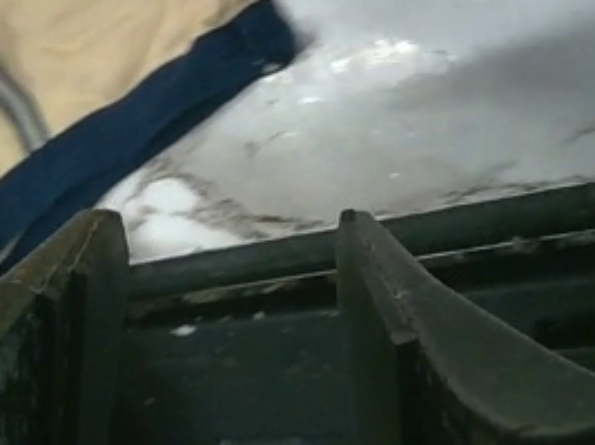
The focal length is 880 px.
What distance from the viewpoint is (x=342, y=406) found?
0.24 m

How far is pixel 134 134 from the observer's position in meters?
0.21

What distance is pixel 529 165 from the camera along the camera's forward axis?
0.17 metres

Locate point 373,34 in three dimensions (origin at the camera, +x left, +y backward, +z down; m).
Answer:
(-0.015, -0.173, -0.038)

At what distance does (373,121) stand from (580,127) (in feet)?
0.14

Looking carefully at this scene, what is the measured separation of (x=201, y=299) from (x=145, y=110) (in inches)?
2.40

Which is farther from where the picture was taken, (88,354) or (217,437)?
(217,437)

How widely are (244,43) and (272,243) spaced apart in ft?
0.18

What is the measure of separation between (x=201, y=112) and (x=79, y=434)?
0.319ft

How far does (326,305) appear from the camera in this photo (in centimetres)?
22.1

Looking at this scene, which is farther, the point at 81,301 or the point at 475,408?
the point at 81,301

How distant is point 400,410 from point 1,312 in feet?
0.15

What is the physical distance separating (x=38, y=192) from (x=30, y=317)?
0.463ft

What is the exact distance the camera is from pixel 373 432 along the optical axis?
0.11m

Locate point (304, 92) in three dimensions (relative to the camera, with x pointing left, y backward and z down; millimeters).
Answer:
(-1, -188, -28)

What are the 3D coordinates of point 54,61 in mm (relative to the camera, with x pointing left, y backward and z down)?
(60, -212, -40)

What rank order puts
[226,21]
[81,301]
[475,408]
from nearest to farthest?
[475,408] < [81,301] < [226,21]

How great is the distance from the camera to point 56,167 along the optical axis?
22.7cm

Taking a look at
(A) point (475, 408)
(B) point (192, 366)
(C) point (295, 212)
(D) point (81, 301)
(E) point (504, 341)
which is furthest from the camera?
(B) point (192, 366)

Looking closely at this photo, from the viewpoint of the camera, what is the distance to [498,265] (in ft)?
0.63

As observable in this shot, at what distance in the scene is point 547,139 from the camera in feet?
0.56

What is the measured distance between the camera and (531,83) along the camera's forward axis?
6.50 inches

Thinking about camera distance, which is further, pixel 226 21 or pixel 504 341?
pixel 226 21
